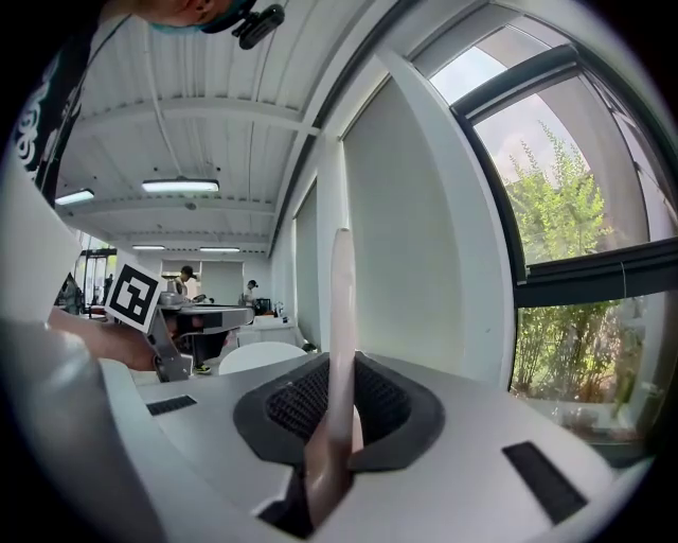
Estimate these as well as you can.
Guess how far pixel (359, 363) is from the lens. Around 9.1 cm.
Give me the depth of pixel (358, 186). About 109.3 cm.
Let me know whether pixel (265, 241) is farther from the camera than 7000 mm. Nope.
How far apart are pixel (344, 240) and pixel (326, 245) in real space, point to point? I'd say 106.3 cm.
